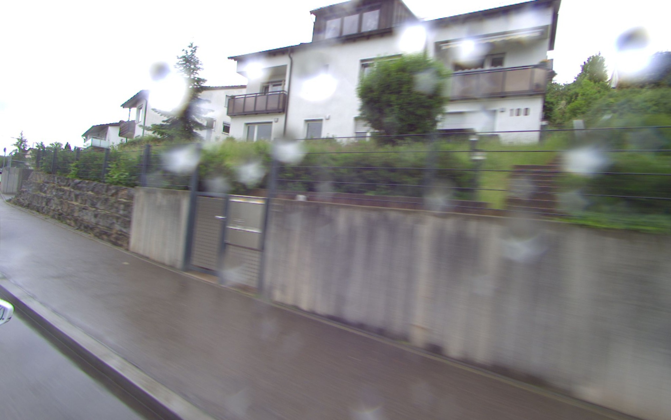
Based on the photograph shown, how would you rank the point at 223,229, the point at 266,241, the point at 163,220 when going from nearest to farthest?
the point at 266,241, the point at 223,229, the point at 163,220

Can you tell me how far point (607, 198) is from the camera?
322 cm

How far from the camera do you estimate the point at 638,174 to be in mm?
3173

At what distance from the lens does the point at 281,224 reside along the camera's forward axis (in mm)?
5243

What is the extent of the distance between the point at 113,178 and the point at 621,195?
10798 millimetres

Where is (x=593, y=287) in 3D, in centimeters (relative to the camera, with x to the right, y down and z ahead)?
(235, 60, 317)

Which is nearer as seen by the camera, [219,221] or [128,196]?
[219,221]

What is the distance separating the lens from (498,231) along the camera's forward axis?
3609 millimetres

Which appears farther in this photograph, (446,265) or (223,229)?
(223,229)

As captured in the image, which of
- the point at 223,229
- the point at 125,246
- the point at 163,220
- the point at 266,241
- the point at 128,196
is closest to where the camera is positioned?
the point at 266,241

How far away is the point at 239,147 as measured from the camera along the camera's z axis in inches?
485

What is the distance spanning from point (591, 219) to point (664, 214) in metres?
0.55

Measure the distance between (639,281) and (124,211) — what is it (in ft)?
31.6

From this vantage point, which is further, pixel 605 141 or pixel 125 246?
pixel 125 246

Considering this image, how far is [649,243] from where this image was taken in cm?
297

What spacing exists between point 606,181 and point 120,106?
41191 millimetres

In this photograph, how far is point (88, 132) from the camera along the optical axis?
49712mm

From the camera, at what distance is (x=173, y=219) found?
6.78 m

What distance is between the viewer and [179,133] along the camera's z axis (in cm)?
1632

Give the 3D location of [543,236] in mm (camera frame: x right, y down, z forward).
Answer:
(2044, 164, 3406)

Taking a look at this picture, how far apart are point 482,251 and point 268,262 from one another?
3089 mm

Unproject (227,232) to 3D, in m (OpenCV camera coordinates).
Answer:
(-1.87, 0.22, 5.88)

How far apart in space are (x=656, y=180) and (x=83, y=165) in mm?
14303
